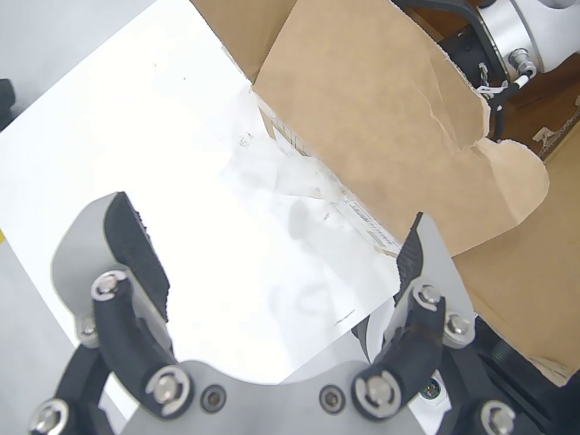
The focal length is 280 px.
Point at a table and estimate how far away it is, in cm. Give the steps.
Position in the image: (146, 124)
Edges: (58, 82), (294, 371)
Apparent size = sqrt((294 - 58)**2 + (371 - 82)**2) = 373 px
Actual size ~ 59.9 cm
Distance from the camera = focal length * actual size / apparent size = 280 * 59.9 / 373 = 45.0 cm
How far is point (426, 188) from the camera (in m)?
0.22
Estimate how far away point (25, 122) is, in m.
0.45
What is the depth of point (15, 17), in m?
1.15
